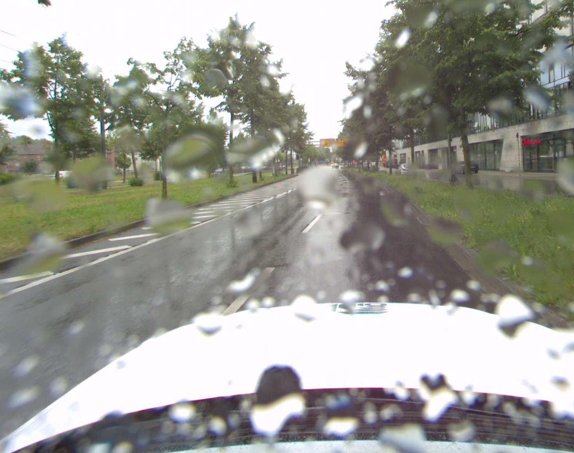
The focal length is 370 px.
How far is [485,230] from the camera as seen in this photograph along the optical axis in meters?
5.83

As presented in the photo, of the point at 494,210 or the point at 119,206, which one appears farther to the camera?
the point at 119,206

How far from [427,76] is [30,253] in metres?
12.1

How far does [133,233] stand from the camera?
33.0ft

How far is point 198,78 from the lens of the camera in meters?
15.2

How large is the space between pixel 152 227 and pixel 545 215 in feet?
32.0

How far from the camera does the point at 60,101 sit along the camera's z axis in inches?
1048

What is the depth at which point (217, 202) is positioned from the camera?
16.8 metres

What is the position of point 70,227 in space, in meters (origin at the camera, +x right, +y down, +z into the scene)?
(-5.36, -0.09, 10.72)

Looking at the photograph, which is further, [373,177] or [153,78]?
[373,177]

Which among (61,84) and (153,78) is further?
(61,84)

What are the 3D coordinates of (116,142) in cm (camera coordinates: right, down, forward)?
(-2277, -1172, 5465)

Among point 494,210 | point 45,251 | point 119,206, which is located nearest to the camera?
point 45,251

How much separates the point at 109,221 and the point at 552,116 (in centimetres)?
3180

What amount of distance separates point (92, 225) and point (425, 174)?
18.5 m

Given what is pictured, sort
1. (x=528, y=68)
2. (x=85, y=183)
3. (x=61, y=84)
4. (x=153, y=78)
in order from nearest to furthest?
(x=528, y=68)
(x=153, y=78)
(x=61, y=84)
(x=85, y=183)

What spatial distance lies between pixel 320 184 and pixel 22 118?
5866cm

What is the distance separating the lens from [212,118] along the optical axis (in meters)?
54.6

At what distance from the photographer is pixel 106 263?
7.09 metres

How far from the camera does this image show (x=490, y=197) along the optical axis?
37.3 ft

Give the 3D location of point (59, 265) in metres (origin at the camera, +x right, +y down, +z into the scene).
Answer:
(-3.82, 0.58, 7.46)

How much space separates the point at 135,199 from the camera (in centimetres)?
1988

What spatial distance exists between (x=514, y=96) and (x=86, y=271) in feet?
45.9
